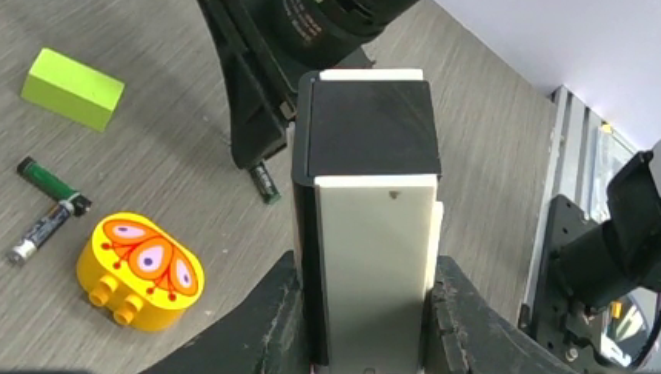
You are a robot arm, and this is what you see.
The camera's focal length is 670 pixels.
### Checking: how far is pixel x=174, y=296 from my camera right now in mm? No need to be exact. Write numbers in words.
three hundred fifty-two millimetres

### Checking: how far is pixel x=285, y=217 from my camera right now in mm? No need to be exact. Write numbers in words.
four hundred sixty-four millimetres

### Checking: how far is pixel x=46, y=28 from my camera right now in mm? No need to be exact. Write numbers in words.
four hundred forty-three millimetres

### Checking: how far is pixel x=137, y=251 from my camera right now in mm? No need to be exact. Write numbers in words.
three hundred fifty-four millimetres

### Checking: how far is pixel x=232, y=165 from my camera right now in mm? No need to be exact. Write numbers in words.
four hundred sixty-four millimetres

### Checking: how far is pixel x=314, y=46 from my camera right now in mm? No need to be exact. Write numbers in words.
three hundred sixty-five millimetres

